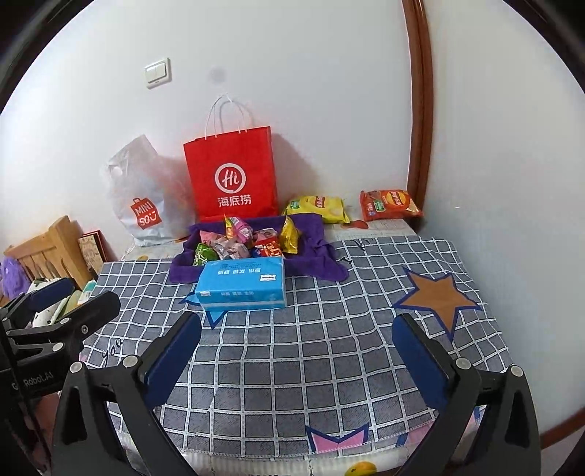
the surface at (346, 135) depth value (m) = 0.611
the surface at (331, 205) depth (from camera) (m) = 0.644
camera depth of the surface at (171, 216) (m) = 0.561
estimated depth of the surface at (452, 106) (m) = 0.416
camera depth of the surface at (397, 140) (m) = 0.621
